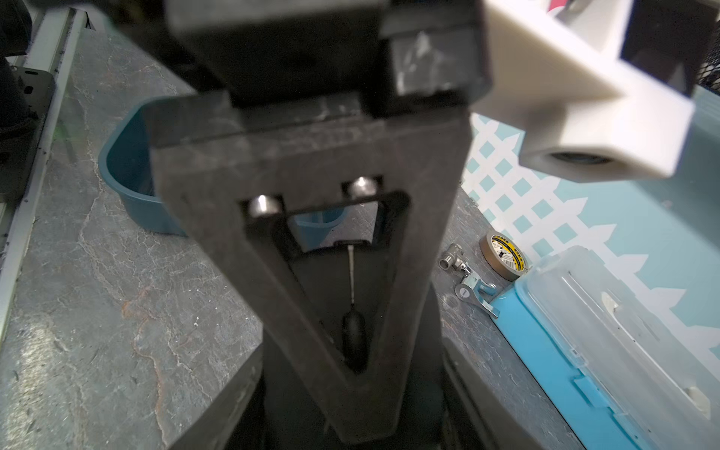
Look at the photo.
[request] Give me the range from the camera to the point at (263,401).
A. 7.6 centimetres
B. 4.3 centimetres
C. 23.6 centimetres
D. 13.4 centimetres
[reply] A
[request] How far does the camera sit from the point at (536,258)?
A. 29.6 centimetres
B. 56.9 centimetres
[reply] B
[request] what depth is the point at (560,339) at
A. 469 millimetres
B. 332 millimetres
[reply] B
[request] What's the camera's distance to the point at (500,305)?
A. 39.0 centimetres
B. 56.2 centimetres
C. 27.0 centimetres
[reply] A
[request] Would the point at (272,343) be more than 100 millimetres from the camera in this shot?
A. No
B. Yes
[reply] A
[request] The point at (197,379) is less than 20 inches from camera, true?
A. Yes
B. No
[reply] A
